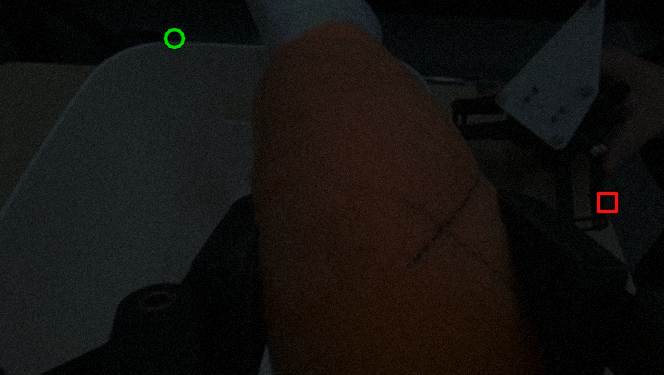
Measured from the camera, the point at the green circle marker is 152 centimetres away.
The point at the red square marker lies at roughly 119 centimetres from the camera.
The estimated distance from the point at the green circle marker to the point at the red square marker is 148 centimetres.
